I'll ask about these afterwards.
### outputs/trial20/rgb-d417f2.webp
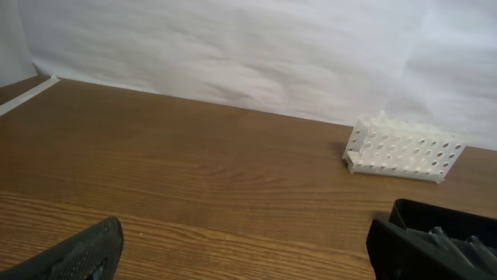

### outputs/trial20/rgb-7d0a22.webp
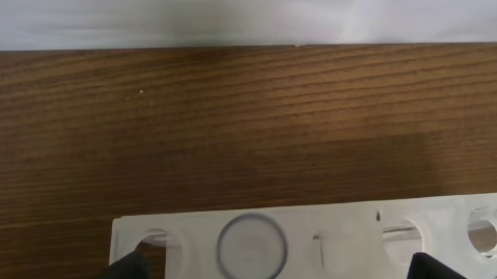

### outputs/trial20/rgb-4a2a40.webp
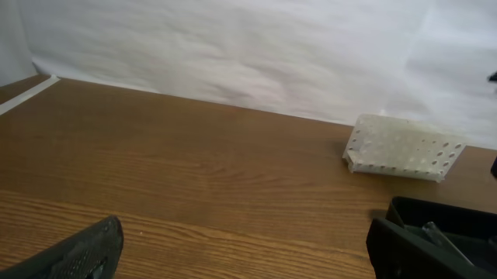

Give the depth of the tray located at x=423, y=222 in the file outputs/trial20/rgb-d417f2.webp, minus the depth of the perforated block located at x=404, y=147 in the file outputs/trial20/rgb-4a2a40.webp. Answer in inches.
-4.0 inches
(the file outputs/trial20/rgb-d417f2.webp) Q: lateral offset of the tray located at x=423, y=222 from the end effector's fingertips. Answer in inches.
9.2 inches right
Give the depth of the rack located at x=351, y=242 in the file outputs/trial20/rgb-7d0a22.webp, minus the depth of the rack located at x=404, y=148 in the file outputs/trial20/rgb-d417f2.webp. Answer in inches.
-12.6 inches
